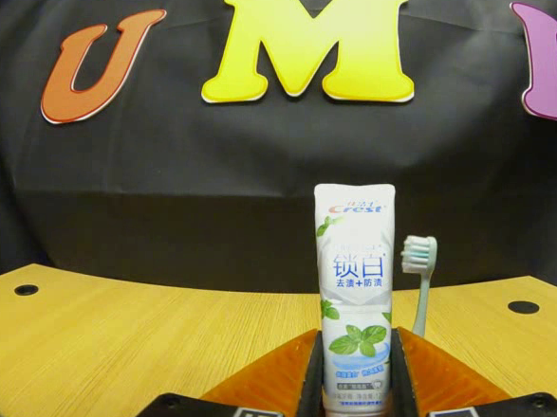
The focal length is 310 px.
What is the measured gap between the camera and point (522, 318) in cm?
28.1

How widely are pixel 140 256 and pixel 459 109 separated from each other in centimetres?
57.3

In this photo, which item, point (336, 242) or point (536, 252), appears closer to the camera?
point (336, 242)

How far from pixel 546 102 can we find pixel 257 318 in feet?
2.051

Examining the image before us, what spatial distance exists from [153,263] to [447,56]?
0.610 meters

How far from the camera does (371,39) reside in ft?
1.286

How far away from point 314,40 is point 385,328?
46.8cm

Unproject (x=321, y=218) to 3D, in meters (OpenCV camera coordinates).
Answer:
(0.018, 0.005, 0.127)

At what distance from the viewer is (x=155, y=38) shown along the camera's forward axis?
0.456 meters

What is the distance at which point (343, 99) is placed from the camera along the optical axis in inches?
15.99

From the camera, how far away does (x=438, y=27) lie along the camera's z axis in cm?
37.4

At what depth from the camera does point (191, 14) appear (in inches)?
17.72

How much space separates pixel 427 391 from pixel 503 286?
48.2cm

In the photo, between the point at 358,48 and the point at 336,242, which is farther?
the point at 358,48

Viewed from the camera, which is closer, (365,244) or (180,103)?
(365,244)

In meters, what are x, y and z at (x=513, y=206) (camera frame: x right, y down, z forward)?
(0.400, -0.005, 0.401)

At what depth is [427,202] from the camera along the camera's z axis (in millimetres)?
408

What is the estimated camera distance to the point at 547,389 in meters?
0.137

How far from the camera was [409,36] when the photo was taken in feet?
1.255

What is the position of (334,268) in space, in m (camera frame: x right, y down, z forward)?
(0.022, 0.028, 0.119)
